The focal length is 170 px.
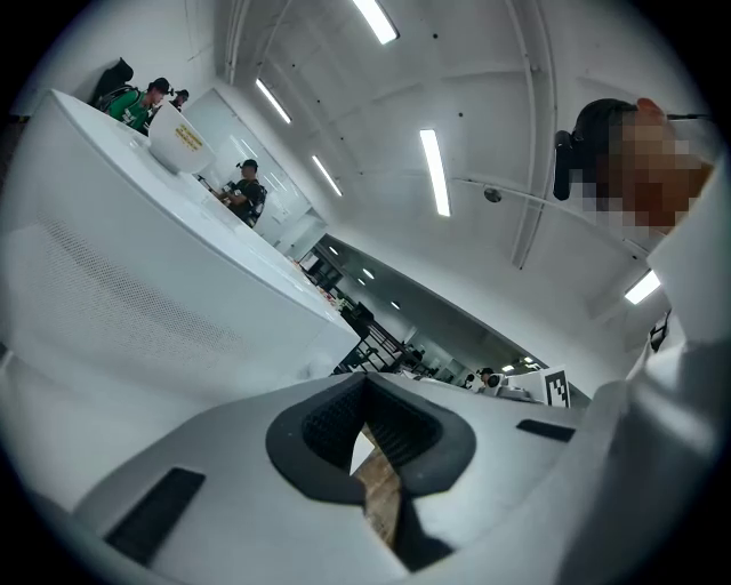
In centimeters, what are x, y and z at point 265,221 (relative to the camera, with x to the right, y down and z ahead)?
(-276.4, -191.9, 426.1)

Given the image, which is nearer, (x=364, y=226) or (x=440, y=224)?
(x=440, y=224)

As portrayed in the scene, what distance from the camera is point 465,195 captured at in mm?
2485

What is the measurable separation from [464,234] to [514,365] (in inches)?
164.09

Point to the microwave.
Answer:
[137, 297]

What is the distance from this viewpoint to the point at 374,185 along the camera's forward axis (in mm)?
4163

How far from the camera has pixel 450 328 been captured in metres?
4.580

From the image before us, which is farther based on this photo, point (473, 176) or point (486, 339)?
point (486, 339)

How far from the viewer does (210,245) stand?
120 millimetres

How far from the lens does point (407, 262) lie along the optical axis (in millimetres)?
3619

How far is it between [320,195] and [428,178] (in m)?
3.442

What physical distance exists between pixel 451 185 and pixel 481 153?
80.9 centimetres

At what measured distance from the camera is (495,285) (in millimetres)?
2629

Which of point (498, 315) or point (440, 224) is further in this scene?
point (440, 224)

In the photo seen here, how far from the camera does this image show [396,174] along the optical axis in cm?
330.1

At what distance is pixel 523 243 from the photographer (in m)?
2.064

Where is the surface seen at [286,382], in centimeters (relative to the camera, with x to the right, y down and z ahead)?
(-11.6, 13.7, 22.4)

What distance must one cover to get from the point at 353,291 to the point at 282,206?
3.348m
